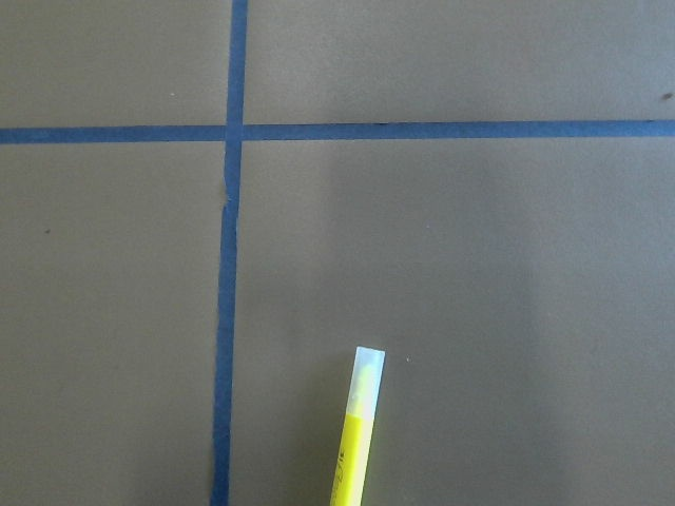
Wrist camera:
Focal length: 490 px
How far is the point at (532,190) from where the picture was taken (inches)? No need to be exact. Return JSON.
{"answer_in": 11}
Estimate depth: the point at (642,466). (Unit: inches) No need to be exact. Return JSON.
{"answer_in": 10}
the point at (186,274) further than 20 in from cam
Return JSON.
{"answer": false}
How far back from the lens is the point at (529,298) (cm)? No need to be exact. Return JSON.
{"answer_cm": 28}
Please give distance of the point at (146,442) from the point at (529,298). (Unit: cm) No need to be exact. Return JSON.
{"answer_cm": 23}
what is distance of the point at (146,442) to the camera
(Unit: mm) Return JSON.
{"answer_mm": 270}
